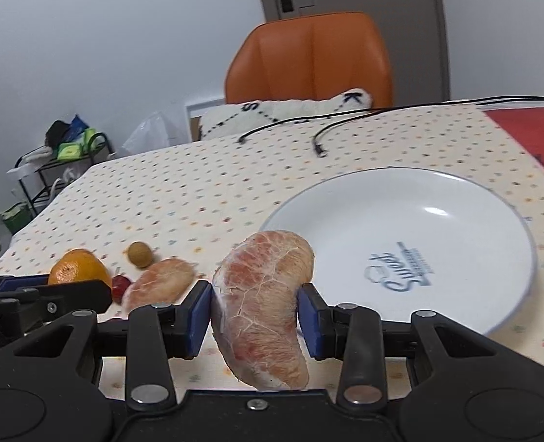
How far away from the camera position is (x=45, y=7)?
4.811 ft

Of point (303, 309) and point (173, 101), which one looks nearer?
point (303, 309)

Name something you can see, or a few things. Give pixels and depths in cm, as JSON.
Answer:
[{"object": "peeled pomelo segment", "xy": [264, 309], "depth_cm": 11.9}, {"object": "white plate", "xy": [461, 203], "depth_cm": 28.2}]

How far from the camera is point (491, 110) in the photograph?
0.52 metres

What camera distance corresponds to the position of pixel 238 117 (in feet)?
3.01

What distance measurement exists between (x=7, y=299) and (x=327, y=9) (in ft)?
5.76

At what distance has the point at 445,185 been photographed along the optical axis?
0.966 feet

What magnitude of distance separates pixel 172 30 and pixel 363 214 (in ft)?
5.48

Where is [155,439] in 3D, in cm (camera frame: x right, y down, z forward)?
(-1.8, 3.4, 4.7)

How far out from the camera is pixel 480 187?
0.27 m

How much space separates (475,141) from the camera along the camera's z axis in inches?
16.75

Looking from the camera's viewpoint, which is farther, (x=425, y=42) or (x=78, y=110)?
(x=78, y=110)

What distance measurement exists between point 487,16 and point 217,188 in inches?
51.61

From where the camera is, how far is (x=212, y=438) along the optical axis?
0.05m

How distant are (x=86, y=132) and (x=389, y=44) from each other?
166.0cm

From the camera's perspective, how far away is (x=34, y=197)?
199.1 centimetres

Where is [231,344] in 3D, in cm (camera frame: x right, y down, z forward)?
(-1.3, 4.1, 11.4)

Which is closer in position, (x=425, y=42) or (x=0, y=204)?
(x=425, y=42)
